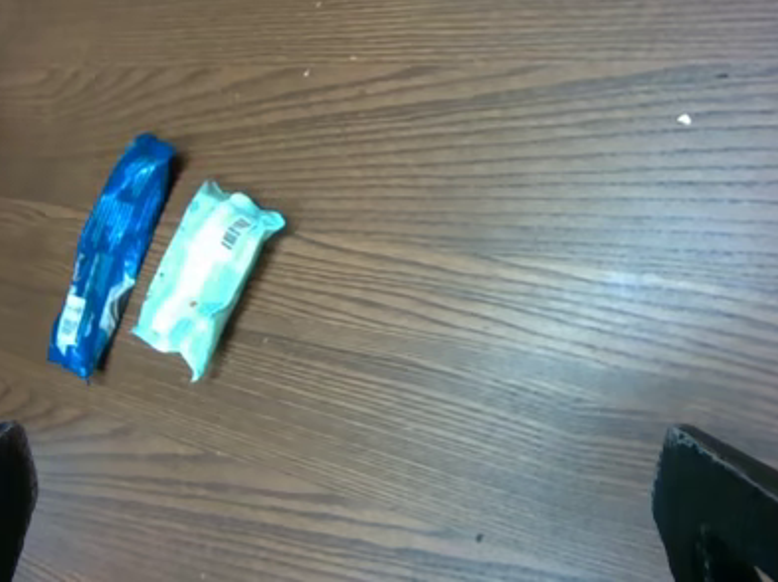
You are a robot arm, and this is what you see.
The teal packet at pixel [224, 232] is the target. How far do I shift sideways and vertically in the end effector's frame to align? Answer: You'd move 8.1 cm to the left and 11.8 cm down.
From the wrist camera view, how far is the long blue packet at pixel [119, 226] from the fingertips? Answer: Around 43.0 cm, I'd say.
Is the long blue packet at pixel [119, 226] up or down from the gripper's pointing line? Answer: It's down.
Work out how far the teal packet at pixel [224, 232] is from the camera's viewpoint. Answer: 44.0 cm from the camera.
